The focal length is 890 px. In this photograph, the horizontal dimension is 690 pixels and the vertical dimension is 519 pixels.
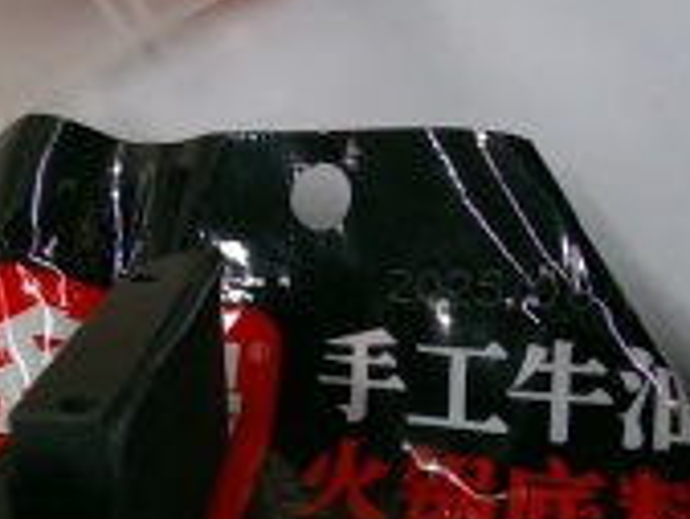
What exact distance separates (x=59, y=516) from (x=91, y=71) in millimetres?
92

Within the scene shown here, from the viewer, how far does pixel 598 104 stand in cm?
12.6

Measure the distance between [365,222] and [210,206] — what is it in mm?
19

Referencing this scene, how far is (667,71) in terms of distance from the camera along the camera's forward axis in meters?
0.126

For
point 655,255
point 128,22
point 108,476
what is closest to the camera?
point 108,476

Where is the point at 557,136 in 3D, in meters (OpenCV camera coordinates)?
(0.030, -0.018, 0.125)

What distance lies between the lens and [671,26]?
12.9 cm

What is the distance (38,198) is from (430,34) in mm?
63

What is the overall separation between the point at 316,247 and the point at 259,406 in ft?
0.063

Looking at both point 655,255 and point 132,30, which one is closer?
point 655,255

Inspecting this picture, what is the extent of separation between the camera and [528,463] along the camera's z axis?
0.301 feet

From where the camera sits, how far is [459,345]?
96 mm

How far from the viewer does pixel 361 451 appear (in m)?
0.096

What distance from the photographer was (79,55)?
0.447ft

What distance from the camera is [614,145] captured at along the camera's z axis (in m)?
0.123

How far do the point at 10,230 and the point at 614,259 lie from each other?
77mm

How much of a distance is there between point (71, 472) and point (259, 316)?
4.2cm

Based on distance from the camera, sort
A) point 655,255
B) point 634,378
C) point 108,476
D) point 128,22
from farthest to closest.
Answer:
point 128,22 > point 655,255 > point 634,378 > point 108,476

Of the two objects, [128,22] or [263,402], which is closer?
[263,402]

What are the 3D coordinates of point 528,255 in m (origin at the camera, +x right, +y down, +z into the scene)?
(0.020, 0.000, 0.096)

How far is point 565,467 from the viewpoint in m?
0.091

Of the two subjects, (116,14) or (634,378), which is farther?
(116,14)

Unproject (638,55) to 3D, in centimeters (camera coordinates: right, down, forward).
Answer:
(4.3, -3.0, 12.8)
